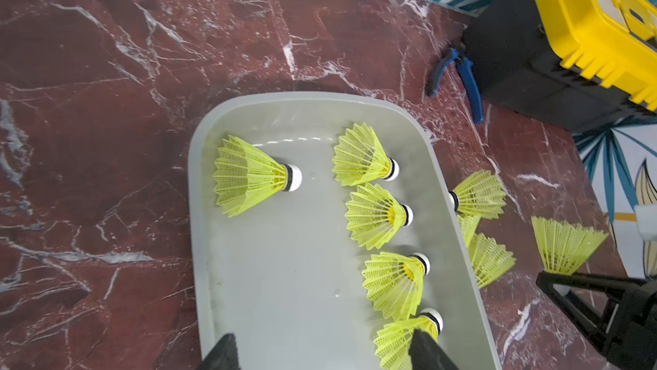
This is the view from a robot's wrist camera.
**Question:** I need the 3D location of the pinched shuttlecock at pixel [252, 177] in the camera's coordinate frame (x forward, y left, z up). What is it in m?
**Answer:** [0.235, 0.059, 0.003]

